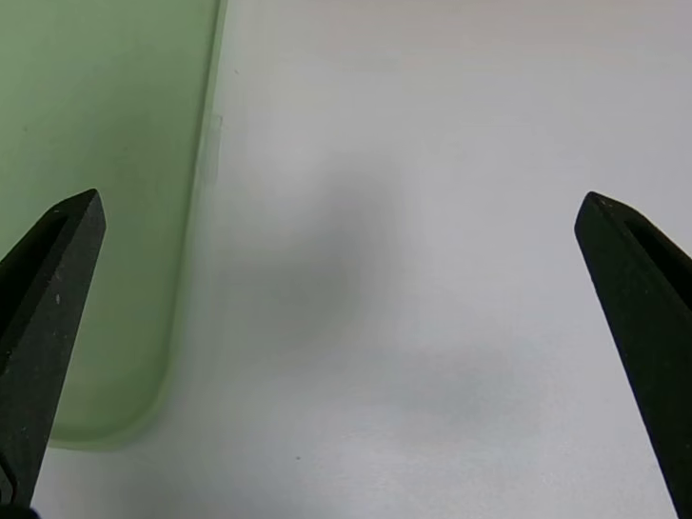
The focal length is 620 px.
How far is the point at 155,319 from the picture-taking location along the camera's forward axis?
24.4 centimetres

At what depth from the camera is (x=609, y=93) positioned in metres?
0.291

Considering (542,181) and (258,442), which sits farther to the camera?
(542,181)

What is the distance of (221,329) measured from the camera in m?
0.247

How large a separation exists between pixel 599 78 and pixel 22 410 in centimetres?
28.2

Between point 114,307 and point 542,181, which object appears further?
point 542,181

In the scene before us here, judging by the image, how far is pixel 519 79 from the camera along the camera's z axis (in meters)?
0.288

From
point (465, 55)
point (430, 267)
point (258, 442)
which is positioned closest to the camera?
point (258, 442)

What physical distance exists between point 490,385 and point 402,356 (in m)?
0.037

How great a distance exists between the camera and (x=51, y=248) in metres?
0.102

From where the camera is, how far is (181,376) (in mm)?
241

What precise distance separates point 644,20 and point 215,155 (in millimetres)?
211

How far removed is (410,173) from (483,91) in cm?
5.3

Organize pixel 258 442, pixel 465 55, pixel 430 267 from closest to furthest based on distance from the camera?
1. pixel 258 442
2. pixel 430 267
3. pixel 465 55

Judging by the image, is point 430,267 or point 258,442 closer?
point 258,442

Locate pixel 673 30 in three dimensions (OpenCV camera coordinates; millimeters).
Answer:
(152, -107, 302)

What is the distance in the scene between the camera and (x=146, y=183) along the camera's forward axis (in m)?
0.256

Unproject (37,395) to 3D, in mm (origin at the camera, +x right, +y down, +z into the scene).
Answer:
(-47, 21, 90)

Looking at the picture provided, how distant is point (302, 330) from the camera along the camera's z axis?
0.823 ft

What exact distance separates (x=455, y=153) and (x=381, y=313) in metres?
0.079

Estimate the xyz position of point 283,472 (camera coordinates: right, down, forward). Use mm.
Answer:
(-25, 82, 238)

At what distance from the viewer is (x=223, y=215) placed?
0.258 meters

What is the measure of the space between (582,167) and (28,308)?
248 millimetres
